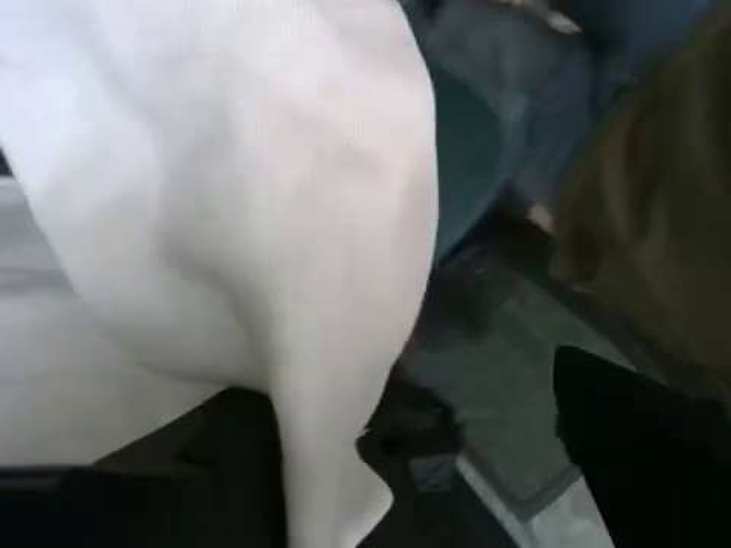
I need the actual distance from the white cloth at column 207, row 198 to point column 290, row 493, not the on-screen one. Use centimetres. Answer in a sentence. The direct distance between the white cloth at column 207, row 198 and point column 290, row 493 works out to 5.5 cm.
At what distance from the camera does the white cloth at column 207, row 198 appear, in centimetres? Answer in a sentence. The range from the camera to the white cloth at column 207, row 198 is 8.8 cm.
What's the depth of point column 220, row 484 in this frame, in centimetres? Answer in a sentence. Point column 220, row 484 lies at roughly 6.1 cm from the camera.
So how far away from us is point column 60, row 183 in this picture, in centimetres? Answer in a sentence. Along the camera's viewing axis, point column 60, row 183 is 8.8 cm out.
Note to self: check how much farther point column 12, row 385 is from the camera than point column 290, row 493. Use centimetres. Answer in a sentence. The distance from the camera to point column 12, row 385 exceeds that to point column 290, row 493 by 4.0 cm.
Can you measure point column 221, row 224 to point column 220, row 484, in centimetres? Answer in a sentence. Point column 221, row 224 and point column 220, row 484 are 4.4 cm apart.
